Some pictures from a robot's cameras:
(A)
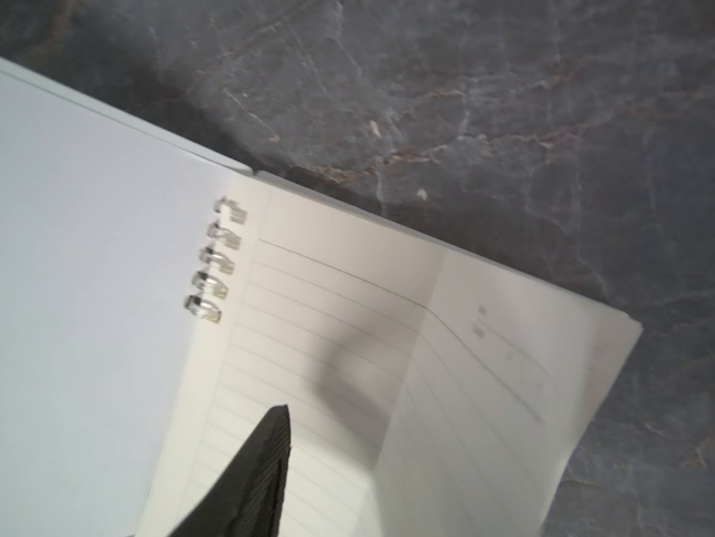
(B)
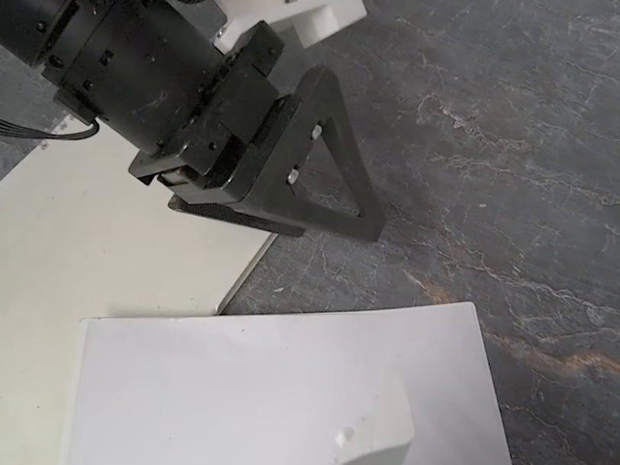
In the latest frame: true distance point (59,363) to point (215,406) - 9.7 centimetres
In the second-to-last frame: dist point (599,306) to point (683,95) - 7.3 centimetres
